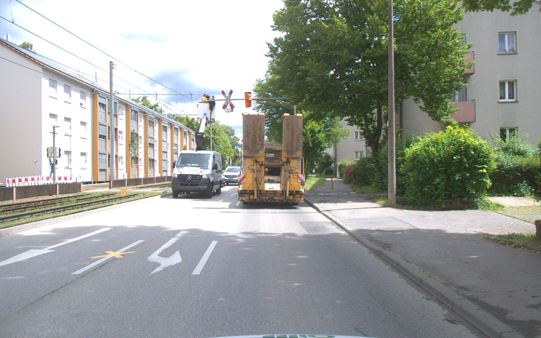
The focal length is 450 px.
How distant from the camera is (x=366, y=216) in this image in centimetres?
1376

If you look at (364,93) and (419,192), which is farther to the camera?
(364,93)

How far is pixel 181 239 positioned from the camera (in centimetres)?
989

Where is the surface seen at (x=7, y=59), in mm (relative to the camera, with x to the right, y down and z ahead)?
(-20115, -7614, 34174)

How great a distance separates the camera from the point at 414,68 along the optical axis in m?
22.1

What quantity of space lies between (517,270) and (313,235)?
4.99 metres

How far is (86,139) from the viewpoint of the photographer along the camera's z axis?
1634 inches

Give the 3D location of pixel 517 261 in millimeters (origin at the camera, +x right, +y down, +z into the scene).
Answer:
(3598, 1346, 6751)

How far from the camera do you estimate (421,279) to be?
6.22 metres

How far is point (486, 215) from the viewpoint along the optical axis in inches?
523

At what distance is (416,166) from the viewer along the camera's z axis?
1654 centimetres

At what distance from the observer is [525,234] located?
8.76 metres

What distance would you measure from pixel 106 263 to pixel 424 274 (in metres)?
4.91

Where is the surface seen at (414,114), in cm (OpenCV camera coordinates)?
(814, -290, 2665)

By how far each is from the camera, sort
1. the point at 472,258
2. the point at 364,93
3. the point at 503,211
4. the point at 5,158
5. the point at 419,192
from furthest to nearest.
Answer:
1. the point at 5,158
2. the point at 364,93
3. the point at 419,192
4. the point at 503,211
5. the point at 472,258

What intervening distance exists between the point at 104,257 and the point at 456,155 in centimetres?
1200

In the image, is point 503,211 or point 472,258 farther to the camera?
point 503,211

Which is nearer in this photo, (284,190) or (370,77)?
(284,190)

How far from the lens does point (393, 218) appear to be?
510 inches

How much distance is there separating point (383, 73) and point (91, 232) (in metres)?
15.3

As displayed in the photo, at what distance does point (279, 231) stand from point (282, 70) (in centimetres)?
1467

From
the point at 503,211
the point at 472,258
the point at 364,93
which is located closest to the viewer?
the point at 472,258

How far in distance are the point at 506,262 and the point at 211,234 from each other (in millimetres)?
6281
